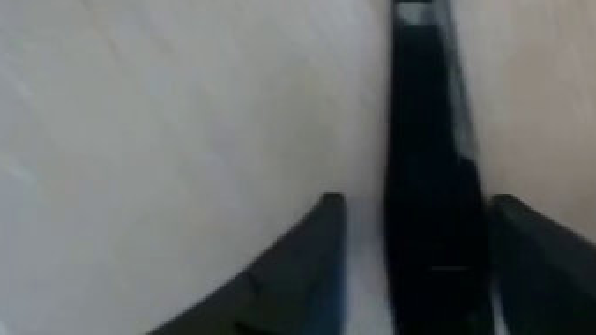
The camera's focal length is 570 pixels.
The z-distance from the camera to the spot at 339,290 is 88 mm.
Measured from the camera, the spot at 466,23 is 83 mm away.
The depth of the spot at 505,258 is 92 mm.
The camera is separated from the spot at 97,251 by 102 mm.
Looking through the camera, the spot at 572,87 is about 85 mm away.
